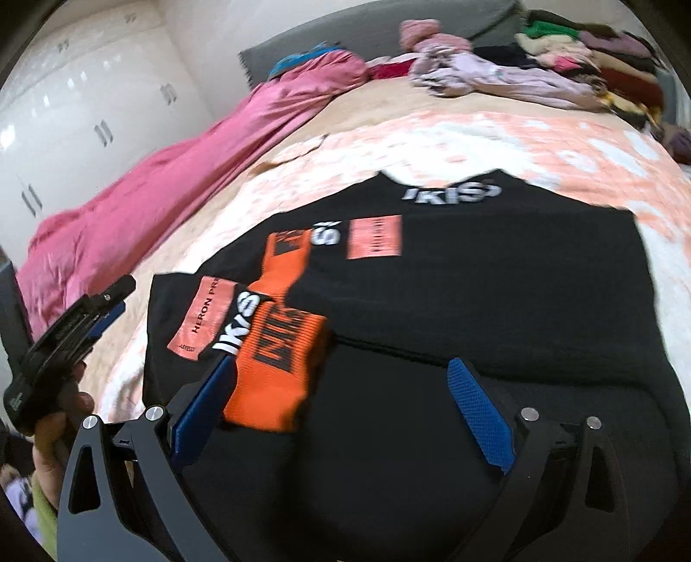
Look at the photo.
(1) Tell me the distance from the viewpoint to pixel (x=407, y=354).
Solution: The depth is 15.2 cm.
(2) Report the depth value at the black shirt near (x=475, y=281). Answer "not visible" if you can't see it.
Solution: The black shirt near (x=475, y=281) sits about 16.6 cm away.
